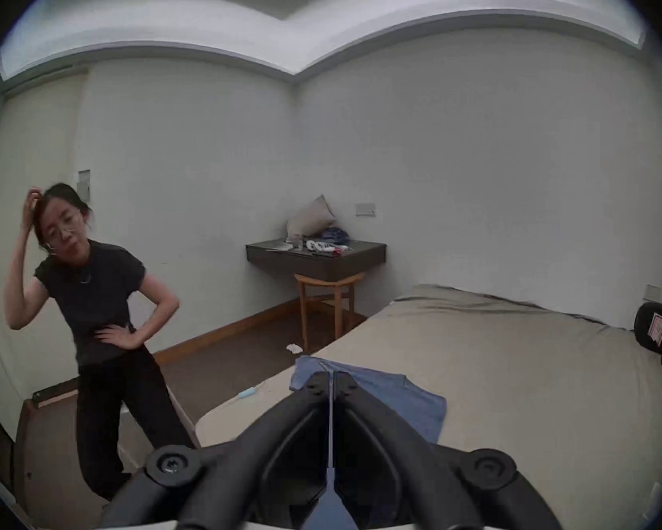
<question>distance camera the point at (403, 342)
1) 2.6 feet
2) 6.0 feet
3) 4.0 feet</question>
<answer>1) 2.6 feet</answer>
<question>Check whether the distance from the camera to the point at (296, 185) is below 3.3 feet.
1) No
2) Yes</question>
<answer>1) No</answer>
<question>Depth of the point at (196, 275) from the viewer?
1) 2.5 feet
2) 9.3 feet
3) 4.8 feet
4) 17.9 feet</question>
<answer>3) 4.8 feet</answer>
